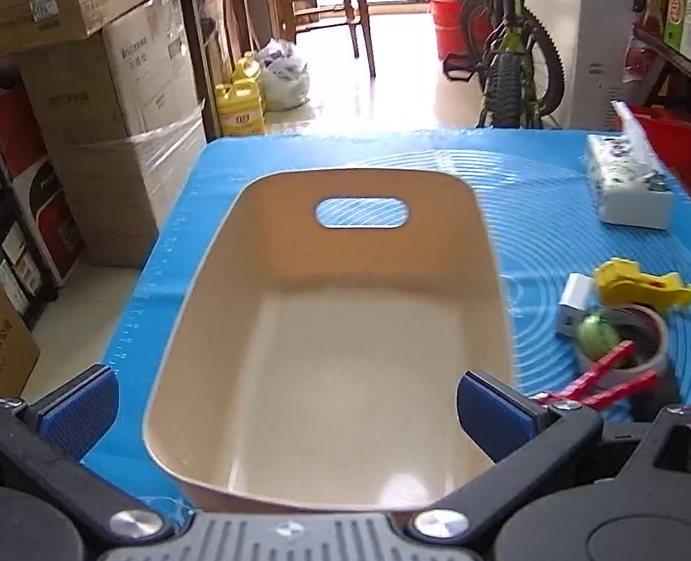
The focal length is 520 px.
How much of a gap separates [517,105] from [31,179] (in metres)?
1.048

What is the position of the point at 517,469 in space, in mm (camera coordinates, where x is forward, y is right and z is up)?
(75, 27, -30)

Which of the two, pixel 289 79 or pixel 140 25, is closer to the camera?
pixel 140 25

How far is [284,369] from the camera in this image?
428mm

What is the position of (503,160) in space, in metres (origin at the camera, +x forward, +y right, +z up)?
(0.666, 0.215, 0.158)

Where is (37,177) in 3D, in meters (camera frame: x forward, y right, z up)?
(1.052, -0.721, 0.238)

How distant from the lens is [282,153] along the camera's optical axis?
0.711 meters

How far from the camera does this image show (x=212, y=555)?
5.4cm

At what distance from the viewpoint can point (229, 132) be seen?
1586mm

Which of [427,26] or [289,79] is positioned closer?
[289,79]

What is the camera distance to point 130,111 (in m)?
0.983

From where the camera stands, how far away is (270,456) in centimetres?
36.5

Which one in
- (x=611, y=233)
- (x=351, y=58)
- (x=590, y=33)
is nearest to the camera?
(x=611, y=233)

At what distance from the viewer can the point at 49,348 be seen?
3.440 feet

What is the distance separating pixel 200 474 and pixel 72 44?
2.978ft

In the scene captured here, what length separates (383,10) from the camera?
2.950 metres

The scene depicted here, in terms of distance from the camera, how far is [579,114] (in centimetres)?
155.5

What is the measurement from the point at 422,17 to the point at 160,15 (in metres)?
2.293

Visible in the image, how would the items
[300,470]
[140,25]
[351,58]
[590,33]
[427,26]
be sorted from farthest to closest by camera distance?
[427,26] > [351,58] > [590,33] > [140,25] > [300,470]

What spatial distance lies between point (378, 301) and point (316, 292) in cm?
6.0

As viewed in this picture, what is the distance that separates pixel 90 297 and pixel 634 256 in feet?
3.778

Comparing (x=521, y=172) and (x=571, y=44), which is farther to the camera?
(x=571, y=44)

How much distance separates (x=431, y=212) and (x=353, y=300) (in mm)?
108
